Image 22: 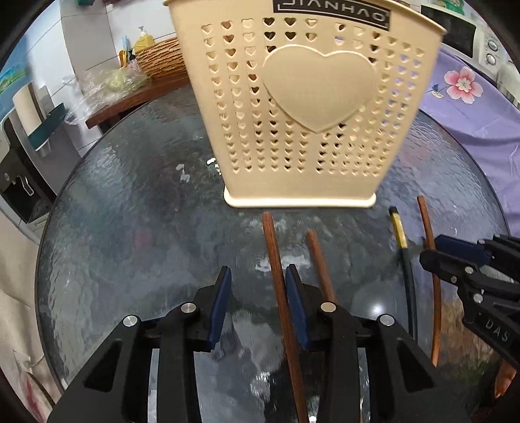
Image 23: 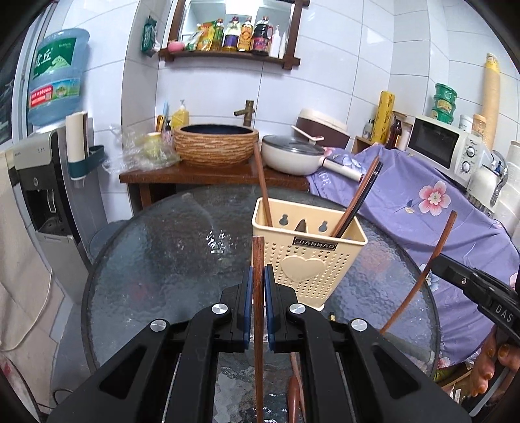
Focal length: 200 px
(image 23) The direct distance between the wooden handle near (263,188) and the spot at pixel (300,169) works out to 572 mm.
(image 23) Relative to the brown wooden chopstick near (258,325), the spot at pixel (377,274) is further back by 273 mm.
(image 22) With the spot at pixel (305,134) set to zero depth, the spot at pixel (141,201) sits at 75 mm.
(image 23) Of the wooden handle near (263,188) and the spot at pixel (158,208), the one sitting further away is the spot at pixel (158,208).
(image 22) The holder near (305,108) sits 90 mm from the camera.
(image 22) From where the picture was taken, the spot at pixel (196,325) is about 71 mm away.
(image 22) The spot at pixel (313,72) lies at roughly 72 mm from the camera.
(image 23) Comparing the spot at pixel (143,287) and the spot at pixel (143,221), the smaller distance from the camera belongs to the spot at pixel (143,287).
